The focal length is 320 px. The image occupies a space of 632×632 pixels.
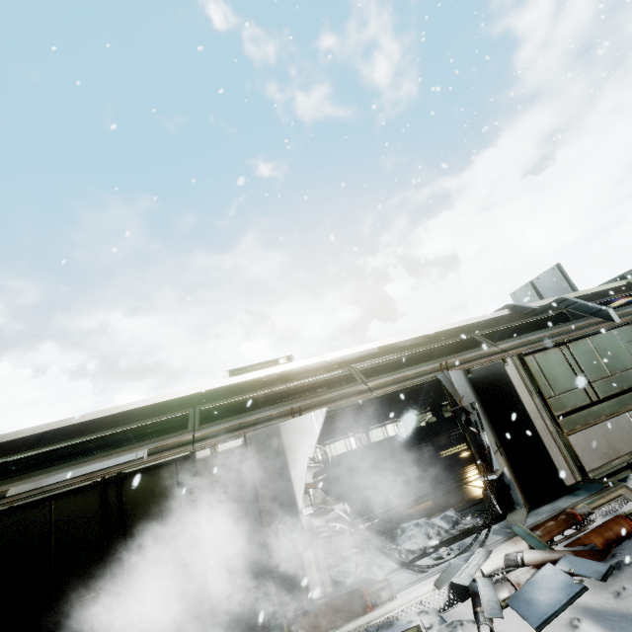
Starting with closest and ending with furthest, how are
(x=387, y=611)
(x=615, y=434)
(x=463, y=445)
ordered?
(x=387, y=611)
(x=615, y=434)
(x=463, y=445)

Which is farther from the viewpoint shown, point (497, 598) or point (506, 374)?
point (506, 374)

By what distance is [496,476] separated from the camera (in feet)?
17.3

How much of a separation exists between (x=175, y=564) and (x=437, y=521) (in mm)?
4793

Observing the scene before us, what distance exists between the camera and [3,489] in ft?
16.9

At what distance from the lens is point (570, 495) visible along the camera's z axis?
5.87 meters

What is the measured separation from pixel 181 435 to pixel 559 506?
692 centimetres

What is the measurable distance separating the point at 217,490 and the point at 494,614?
13.5 ft

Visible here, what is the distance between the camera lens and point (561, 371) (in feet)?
23.5

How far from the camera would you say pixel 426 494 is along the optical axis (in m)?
10.5

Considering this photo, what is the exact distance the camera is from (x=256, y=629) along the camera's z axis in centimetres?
471

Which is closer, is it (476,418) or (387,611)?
(387,611)

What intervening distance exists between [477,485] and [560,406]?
4.49 m

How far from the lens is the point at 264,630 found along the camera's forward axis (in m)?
4.24

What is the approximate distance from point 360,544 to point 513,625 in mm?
4944

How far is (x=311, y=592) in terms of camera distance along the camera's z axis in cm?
493

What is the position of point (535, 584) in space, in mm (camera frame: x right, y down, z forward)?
(2712, 3309, 3900)

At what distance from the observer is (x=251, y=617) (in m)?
4.75

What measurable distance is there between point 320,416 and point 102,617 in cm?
400

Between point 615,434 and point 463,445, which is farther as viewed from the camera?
point 463,445

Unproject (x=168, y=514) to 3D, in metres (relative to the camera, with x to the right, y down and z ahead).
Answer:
(-2.30, 3.09, 4.91)

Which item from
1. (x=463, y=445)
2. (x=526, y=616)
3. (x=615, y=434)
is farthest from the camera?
(x=463, y=445)

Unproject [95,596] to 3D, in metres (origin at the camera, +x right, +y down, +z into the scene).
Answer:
(-3.07, 3.91, 4.40)
